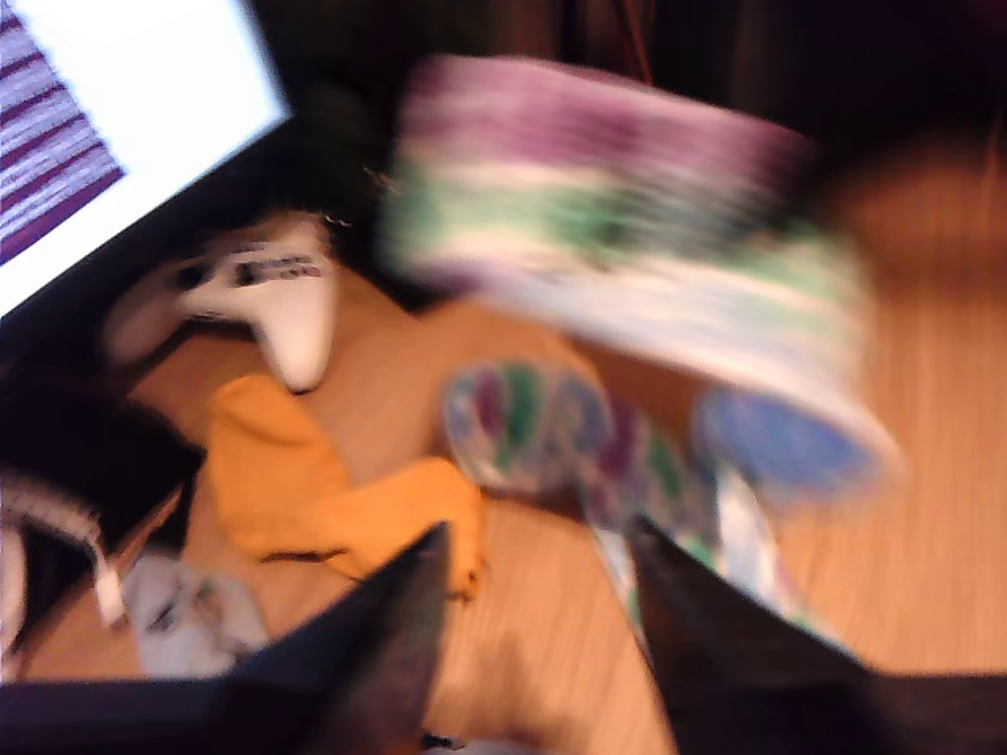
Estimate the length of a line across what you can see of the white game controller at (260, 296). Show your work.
True span ≈ 13.7 cm
Edges: (144, 277), (334, 308)
Span in the image = √((334 - 144)² + (308 - 277)²) = 193 px
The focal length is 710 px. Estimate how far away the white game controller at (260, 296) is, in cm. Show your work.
Depth = focal length · true span / span in the image = 710 · 13.7 / 193 = 50.4 cm
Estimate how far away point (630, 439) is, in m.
0.452
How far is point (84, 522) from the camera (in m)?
0.375
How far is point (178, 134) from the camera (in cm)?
36.3
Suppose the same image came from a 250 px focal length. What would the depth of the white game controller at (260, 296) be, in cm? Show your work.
Depth = focal length · true span / span in the image = 250 · 13.7 / 193 = 17.7 cm
